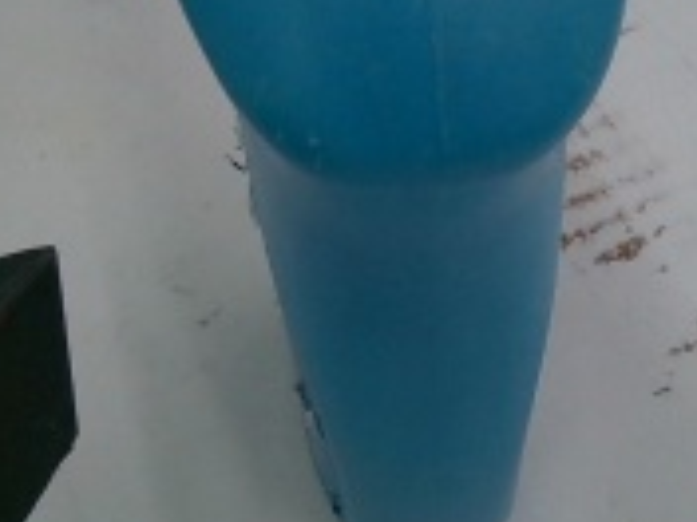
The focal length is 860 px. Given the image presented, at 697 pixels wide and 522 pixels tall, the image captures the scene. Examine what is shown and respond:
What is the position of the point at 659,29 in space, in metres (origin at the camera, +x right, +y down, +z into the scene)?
(0.109, -0.081, 0.295)

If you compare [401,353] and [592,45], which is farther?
[401,353]

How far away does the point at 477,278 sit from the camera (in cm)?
10.6

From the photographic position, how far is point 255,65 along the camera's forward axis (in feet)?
0.270

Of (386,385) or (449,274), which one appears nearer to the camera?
(449,274)

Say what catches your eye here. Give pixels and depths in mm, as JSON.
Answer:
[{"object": "bottle", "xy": [401, 156], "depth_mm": 82}]

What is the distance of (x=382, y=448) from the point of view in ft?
0.476

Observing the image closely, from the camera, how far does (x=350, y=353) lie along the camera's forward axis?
123 millimetres

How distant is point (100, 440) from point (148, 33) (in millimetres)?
158

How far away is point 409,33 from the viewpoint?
78 millimetres

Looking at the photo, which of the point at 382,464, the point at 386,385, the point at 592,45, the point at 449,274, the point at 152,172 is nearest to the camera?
the point at 592,45

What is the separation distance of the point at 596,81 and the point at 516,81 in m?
0.010

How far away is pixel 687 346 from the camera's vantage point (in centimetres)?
22.5

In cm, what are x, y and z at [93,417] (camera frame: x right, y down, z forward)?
(-6.6, 4.1, 22.8)

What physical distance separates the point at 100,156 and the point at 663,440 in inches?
7.46

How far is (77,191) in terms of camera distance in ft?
0.895

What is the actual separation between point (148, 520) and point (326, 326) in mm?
115

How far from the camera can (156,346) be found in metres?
0.239
